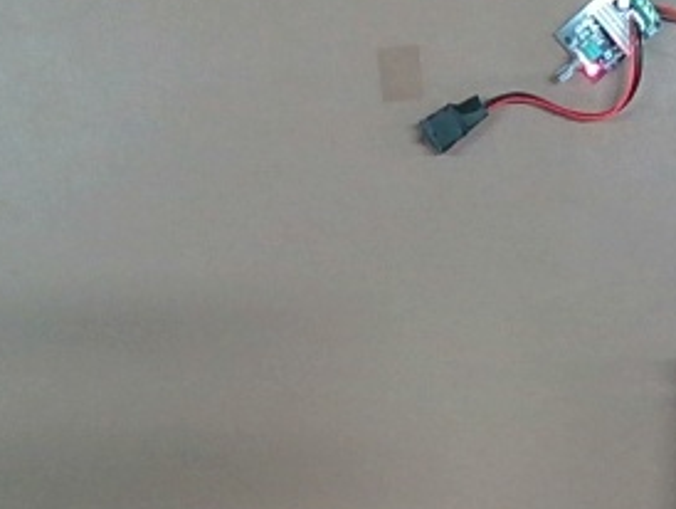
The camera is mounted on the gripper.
Checking: how far is the surface at (526,391) from the surface at (637,280)? -> 9.2 centimeters
Check: the surface at (637,280) nearer than 30 centimeters to camera? -> Nope
Estimate how far from the lens the surface at (432,6) is. -> 53.9 centimeters
